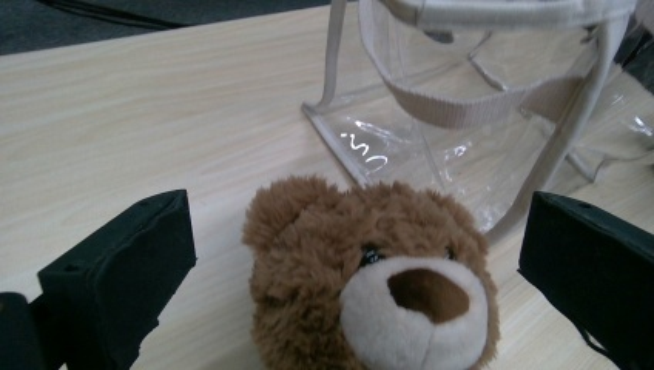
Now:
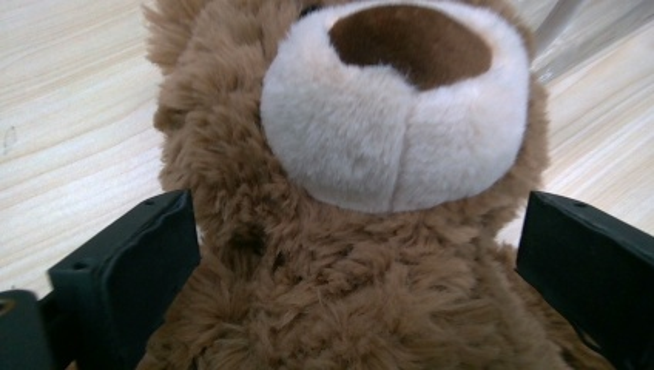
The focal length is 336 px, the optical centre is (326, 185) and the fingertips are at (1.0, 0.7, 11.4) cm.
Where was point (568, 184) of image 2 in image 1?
[511, 330]
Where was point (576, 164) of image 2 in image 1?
[515, 313]
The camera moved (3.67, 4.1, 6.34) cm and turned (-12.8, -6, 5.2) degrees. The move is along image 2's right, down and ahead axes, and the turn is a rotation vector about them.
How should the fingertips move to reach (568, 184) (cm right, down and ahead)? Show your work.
Match in image 1: (511, 330)
Lens distortion: small
With the camera's turn undone = (511, 330) rotated by (12.8, 6, -5.2) degrees = (555, 236)
Shift in y = 236 - 184 = 52 px
Pixels from centre = 236 - 185 = 51 px
Depth = (focal length · move down - pixels from centre · move ahead) / shift = (336 · 4.1 - 51 · 6.34) / 52 = (1377.6 - 323.34) / 52 = 1054.26 / 52 = 20.3 cm
Right of the camera = (x - centre x) · depth / focal length = (568 - 326) · 20.3 / 336 = 14.6 cm
Down from the camera = (y - centre y) · depth / focal length = (184 - 185) · 20.3 / 336 = -0.1 cm
Offset = (right, down, depth) - fingertips = (14.6, -0.1, 20.3) - (1.0, 0.7, 11.4) = (13.6, -0.8, 8.9) cm
Between the fingers? no
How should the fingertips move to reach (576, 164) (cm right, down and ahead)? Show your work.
Match in image 1: (515, 313)
Lens distortion: small
With the camera's turn undone = (515, 313) rotated by (12.8, 6, -5.2) degrees = (560, 219)
Shift in y = 219 - 164 = 55 px
Pixels from centre = 219 - 185 = 34 px
Depth = (focal length · move down - pixels from centre · move ahead) / shift = (336 · 4.1 - 34 · 6.34) / 55 = (1377.6 - 215.56) / 55 = 1162.04 / 55 = 21.1 cm
Right of the camera = (x - centre x) · depth / focal length = (576 - 326) · 21.1 / 336 = 15.7 cm
Down from the camera = (y - centre y) · depth / focal length = (164 - 185) · 21.1 / 336 = -1.3 cm
Offset = (right, down, depth) - fingertips = (15.7, -1.3, 21.1) - (1.0, 0.7, 11.4) = (14.7, -2.0, 9.7) cm
Between the fingers? no
